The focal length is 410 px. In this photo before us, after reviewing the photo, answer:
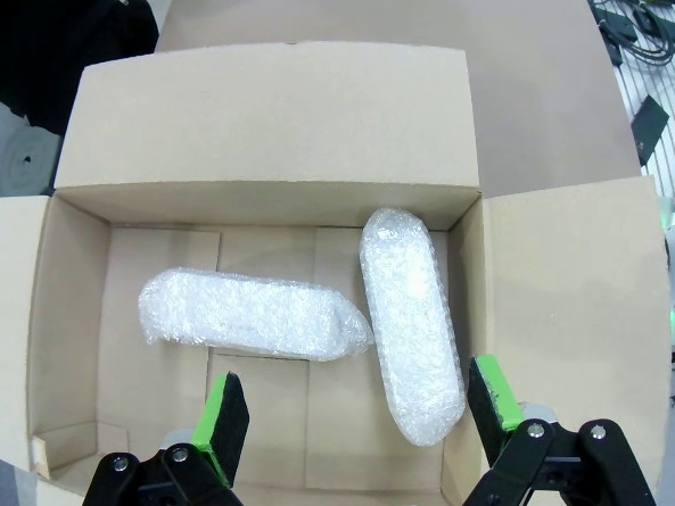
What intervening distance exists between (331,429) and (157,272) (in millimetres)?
221

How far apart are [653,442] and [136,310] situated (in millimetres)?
444

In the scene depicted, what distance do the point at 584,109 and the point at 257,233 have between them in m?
0.400

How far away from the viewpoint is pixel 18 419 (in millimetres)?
249

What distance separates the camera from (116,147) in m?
0.290

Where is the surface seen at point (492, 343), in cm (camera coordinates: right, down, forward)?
(10.5, 6.2, 26.3)

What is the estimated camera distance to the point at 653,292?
20.5 cm

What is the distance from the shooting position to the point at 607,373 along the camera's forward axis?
21.5 centimetres

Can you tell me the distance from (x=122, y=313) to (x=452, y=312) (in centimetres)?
31.5

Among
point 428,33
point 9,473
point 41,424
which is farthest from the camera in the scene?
point 9,473

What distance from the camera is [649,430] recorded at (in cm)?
19.1

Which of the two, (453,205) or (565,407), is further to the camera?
(453,205)

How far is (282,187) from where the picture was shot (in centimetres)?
29.2

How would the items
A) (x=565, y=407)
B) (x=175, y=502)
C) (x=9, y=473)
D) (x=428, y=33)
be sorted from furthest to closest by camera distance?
(x=9, y=473) > (x=428, y=33) > (x=565, y=407) > (x=175, y=502)

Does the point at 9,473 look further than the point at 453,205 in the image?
Yes

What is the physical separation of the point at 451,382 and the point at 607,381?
11.1 cm

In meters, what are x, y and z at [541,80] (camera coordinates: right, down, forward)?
(0.241, -0.205, 0.417)

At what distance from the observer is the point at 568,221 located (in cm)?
24.6

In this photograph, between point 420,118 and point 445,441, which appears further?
point 445,441

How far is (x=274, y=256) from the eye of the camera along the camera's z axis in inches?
14.82

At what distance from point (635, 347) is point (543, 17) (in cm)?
44.9

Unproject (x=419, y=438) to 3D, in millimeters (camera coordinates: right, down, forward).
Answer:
(60, 134, 275)

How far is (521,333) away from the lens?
253mm
